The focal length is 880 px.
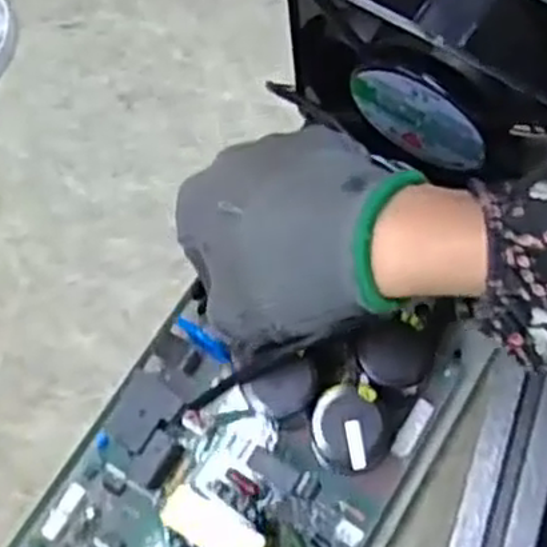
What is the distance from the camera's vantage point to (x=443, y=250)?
310 mm

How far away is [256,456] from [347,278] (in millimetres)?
135

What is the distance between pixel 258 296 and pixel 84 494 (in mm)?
150

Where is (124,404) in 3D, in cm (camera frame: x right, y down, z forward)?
(-7.1, 6.2, 43.5)

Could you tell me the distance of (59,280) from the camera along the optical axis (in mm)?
495

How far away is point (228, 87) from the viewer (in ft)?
1.715

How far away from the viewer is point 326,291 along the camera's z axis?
0.324 meters

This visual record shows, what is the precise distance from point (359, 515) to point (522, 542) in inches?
3.52

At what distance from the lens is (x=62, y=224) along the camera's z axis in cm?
50.4

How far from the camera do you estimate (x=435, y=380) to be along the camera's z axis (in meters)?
0.433

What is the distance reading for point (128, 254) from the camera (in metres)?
0.501

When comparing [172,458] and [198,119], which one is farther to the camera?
[198,119]

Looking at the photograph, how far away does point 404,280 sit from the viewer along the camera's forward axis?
0.312 meters

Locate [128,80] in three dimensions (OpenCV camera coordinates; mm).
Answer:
(-88, -118, 530)

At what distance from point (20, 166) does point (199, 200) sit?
0.202 meters

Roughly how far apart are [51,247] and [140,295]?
5.8 centimetres

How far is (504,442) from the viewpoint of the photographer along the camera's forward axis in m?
0.458

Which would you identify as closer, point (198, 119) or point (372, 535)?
point (372, 535)

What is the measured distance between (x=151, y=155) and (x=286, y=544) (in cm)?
23.1

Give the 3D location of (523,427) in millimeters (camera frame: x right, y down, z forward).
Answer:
(129, 79, 460)
